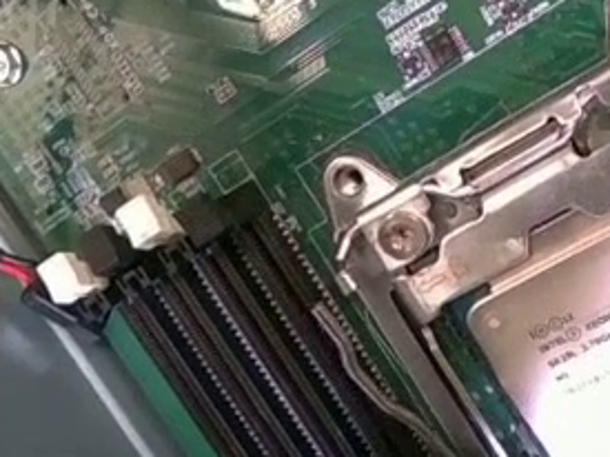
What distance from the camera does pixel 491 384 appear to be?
0.506ft

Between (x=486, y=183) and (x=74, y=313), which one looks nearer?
(x=486, y=183)

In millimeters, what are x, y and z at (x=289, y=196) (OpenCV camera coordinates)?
(-2, -6, 163)

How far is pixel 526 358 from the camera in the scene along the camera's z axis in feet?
0.483

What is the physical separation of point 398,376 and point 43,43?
3.58 inches

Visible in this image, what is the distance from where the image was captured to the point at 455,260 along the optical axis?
0.147 meters

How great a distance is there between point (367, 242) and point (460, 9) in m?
0.043

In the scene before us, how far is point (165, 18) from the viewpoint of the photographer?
0.162 metres

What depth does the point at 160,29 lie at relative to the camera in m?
0.163

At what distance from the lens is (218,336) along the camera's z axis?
170 mm

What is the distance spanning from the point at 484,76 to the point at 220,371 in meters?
0.075

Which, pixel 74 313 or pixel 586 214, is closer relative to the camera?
pixel 586 214

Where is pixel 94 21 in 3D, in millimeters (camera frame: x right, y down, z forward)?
(-38, -37, 166)

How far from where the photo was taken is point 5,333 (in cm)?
16.7

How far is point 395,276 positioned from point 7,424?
73mm

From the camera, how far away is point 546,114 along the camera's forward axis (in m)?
0.139

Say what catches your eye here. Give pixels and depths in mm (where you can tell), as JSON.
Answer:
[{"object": "thin wire lever", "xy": [378, 404]}, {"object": "green motherboard", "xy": [462, 3], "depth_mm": 144}]

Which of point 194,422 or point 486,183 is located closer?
point 486,183
